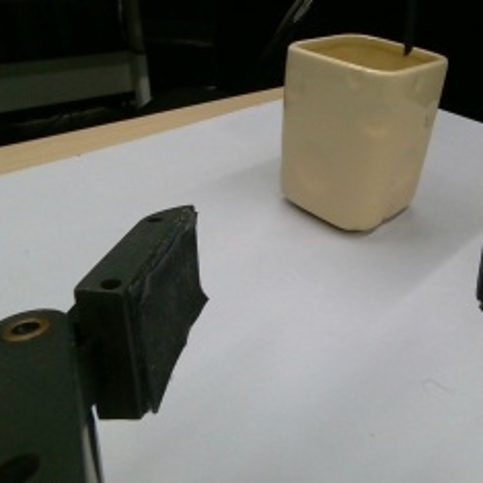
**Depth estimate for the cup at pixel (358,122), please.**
25.5 cm.

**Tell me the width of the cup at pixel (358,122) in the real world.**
9.6 cm.

